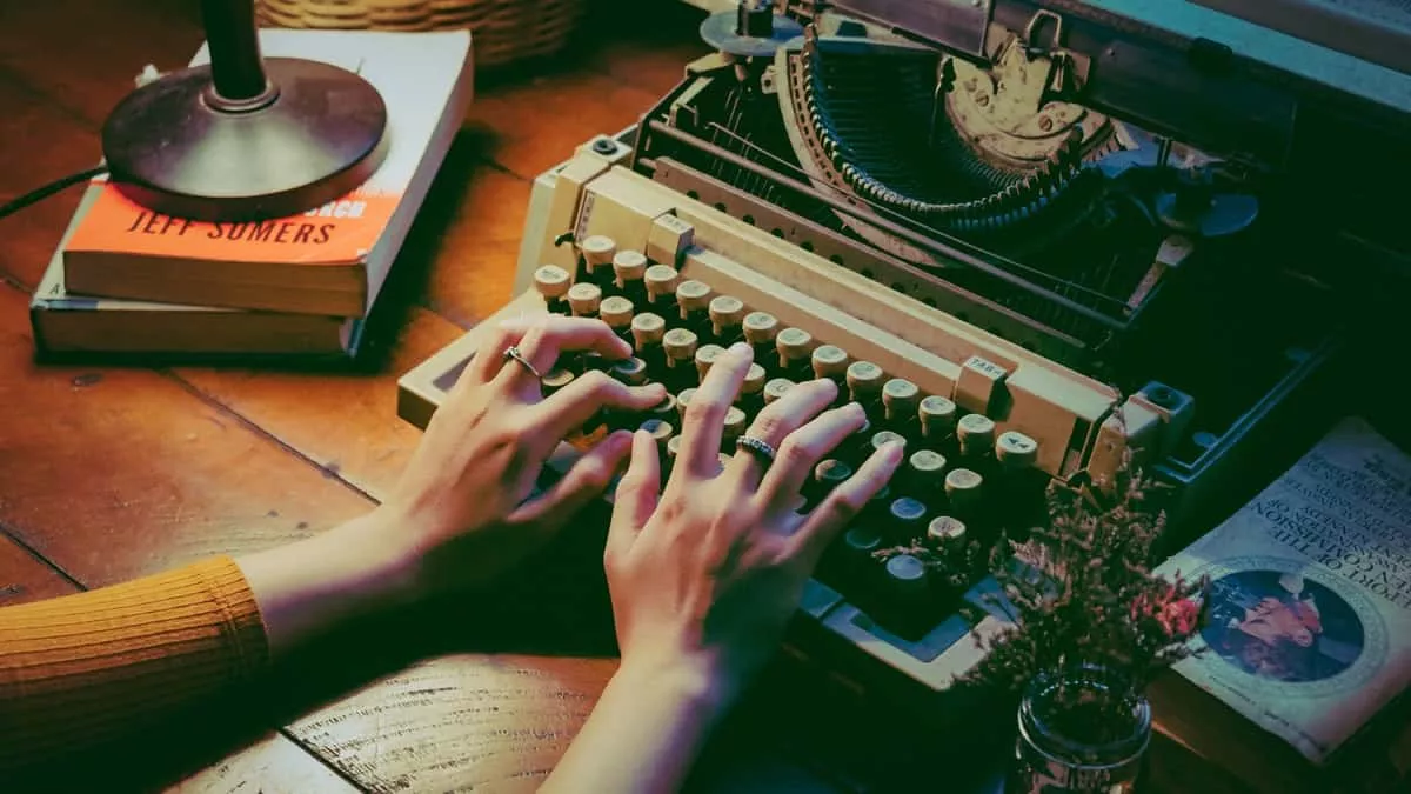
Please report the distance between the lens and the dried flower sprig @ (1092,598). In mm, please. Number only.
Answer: 1009
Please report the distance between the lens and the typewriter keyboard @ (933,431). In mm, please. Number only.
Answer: 1210
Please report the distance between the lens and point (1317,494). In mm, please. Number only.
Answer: 1223
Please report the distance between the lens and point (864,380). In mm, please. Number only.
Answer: 1221
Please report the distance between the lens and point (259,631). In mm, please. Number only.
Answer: 1152
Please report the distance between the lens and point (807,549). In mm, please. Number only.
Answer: 1148
